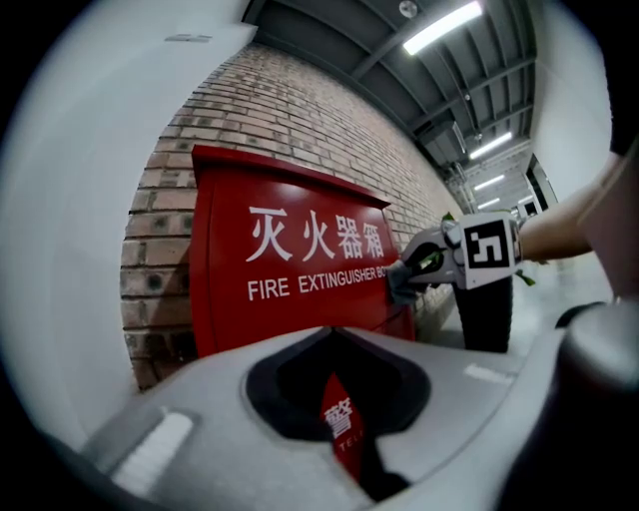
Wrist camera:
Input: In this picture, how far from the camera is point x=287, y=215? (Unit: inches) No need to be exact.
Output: 7in
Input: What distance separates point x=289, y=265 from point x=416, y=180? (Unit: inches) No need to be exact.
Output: 66in
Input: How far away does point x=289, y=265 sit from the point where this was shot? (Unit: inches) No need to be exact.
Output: 6in
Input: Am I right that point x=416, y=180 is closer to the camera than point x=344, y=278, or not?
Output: no
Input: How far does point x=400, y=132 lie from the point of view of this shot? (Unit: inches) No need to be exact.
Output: 71in
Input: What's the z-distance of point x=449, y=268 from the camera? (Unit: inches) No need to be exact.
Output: 7in
